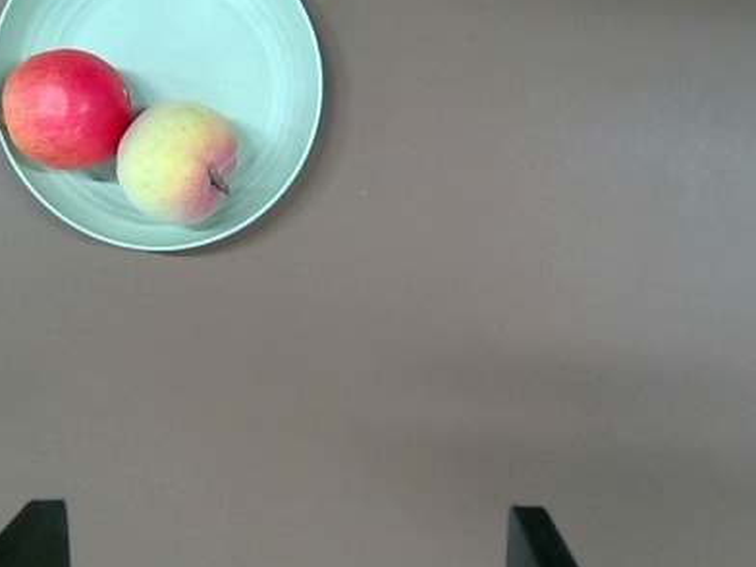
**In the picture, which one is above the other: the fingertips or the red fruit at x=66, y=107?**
The red fruit at x=66, y=107 appears above the fingertips in the picture.

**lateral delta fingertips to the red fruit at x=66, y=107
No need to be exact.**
Just about 16 cm to the left.

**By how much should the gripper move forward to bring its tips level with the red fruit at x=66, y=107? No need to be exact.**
It's 31 cm.

